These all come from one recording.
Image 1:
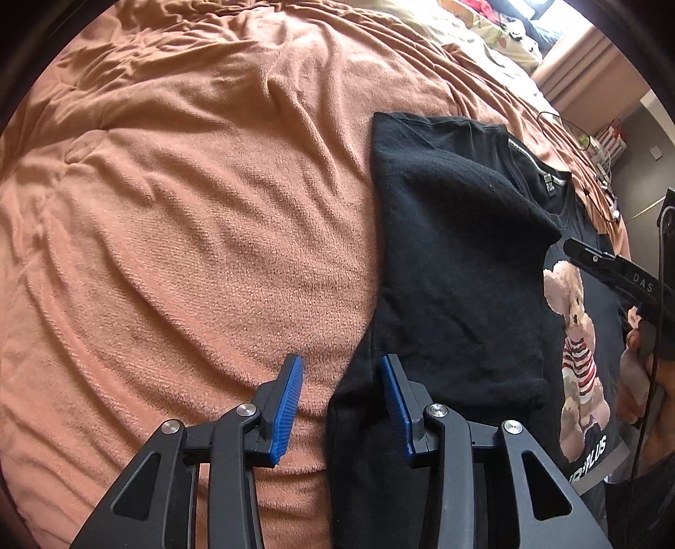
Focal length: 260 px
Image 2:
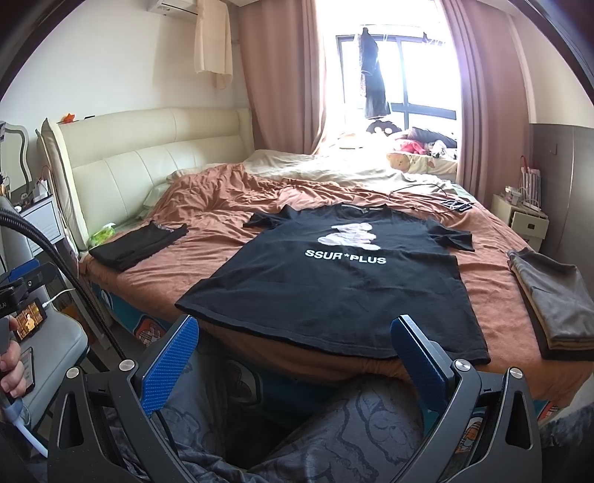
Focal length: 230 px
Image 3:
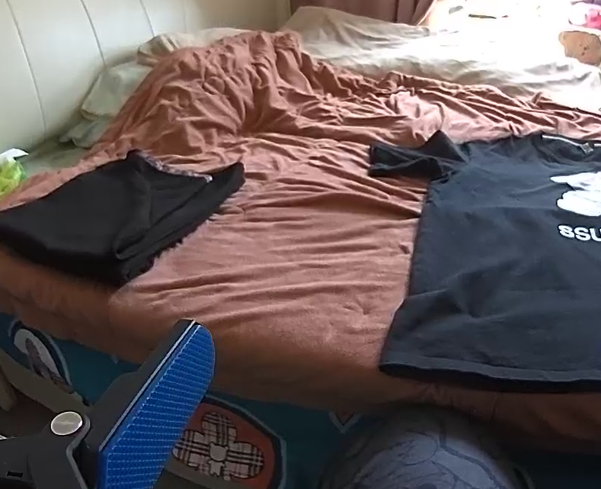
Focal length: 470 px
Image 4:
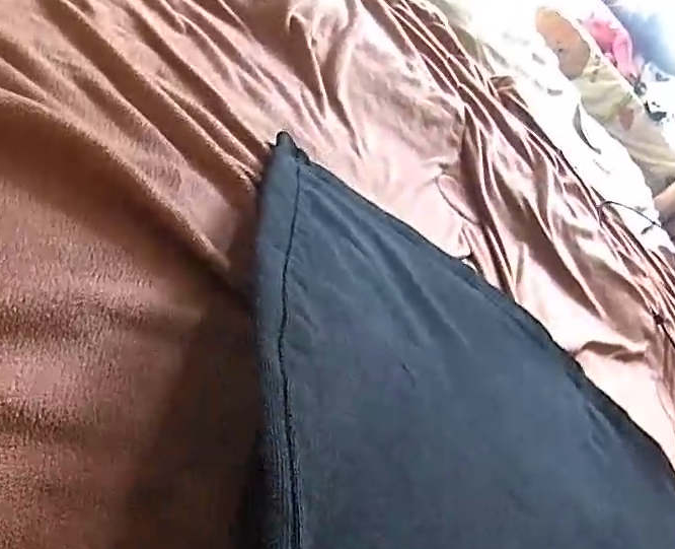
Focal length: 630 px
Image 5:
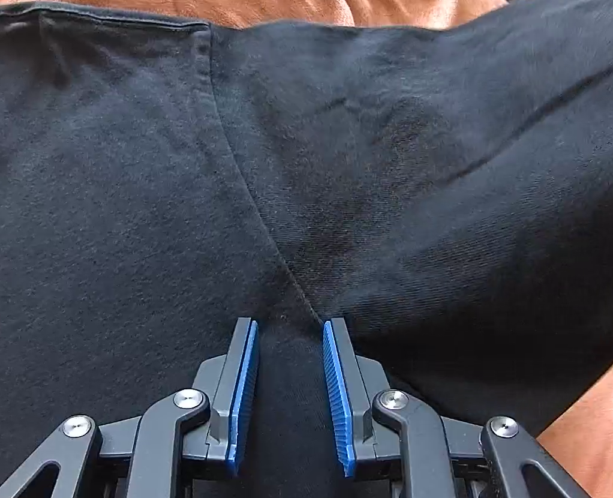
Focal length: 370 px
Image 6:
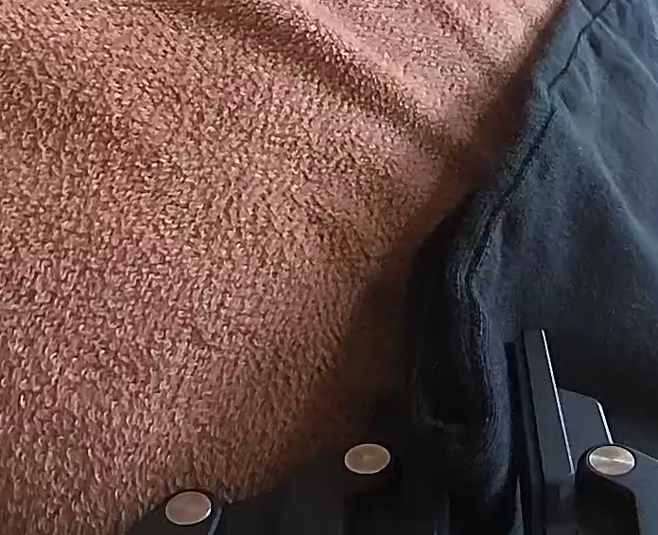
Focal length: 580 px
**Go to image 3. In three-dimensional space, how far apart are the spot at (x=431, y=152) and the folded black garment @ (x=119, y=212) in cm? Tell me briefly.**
About 57.2 cm, straight-line.

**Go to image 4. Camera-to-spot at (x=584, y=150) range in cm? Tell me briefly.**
The depth is 119.3 cm.

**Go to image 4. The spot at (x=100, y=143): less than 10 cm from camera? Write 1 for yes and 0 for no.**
0

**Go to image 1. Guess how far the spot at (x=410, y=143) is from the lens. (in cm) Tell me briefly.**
Somewhere near 18.3 cm.

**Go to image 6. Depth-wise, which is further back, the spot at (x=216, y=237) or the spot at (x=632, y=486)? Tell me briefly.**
It would be the spot at (x=216, y=237).

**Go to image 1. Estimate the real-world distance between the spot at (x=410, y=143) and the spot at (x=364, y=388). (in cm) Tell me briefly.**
Estimated: 18.7 cm.

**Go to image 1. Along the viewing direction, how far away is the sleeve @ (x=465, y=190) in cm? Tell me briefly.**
Close to 15.8 cm.

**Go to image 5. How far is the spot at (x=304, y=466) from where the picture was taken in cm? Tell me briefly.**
It's roughly 10.2 cm from the lens.

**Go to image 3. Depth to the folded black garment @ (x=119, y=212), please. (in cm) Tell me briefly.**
Roughly 56.0 cm.

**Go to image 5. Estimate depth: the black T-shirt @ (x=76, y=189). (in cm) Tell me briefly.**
Its depth is about 10.8 cm.

